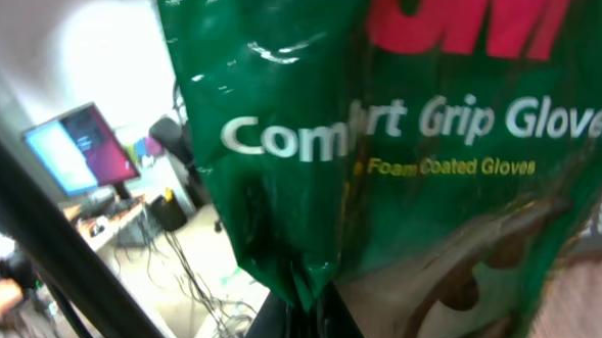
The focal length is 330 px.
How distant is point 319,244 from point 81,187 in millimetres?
1764

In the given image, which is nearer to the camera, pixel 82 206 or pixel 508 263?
pixel 508 263

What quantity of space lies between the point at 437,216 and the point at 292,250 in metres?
0.052

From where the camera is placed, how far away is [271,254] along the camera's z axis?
79 millimetres

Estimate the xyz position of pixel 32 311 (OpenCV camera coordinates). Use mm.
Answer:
(-844, 450, 1036)

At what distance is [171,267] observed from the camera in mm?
2450

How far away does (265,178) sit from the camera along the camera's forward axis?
0.075 m

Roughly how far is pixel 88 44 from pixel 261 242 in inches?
120.79

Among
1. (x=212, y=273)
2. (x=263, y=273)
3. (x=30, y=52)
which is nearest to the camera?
(x=263, y=273)

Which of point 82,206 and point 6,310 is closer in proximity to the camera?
point 6,310

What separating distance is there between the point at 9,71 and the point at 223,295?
2.476 metres

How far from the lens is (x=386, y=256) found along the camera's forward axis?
106 millimetres

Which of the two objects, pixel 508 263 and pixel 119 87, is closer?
pixel 508 263

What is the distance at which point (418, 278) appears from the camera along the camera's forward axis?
0.111 metres

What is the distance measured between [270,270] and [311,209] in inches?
0.67

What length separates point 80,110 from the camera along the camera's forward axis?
4.317ft

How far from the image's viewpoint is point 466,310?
120 millimetres

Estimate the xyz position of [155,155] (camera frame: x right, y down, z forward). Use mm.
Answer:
(-1339, -121, 3073)

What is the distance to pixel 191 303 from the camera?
2.004 meters

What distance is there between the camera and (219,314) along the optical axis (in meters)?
1.870

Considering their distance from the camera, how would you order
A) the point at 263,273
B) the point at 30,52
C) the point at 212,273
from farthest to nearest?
the point at 30,52
the point at 212,273
the point at 263,273

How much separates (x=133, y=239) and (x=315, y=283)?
316.9 cm

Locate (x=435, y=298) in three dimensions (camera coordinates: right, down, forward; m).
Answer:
(0.048, 0.046, 0.115)
